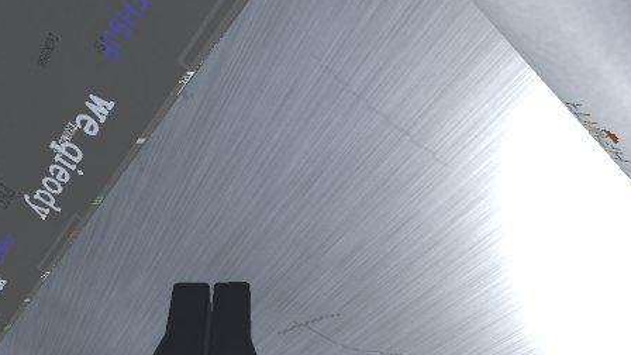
Is point x=121, y=341 on the gripper's line, within 0.9 in?
No
Along the approach direction, how far must the gripper still advance to reach point x=121, y=341 in inches?
0.9 in from the fingertips.
To have my jaws aim straight at the marker at x=585, y=28, which way in my camera view: up or down?
Move up in the image.
The marker at x=585, y=28 is on the left or the right of the end effector?
Looks like right.
Which side of the fingers is point x=35, y=331 on, and how far over in inches?
It's 2.4 in to the left.
Measured only along the gripper's pointing direction, how far away from the fingertips is point x=35, y=331 in inches?
It's 1.4 in.
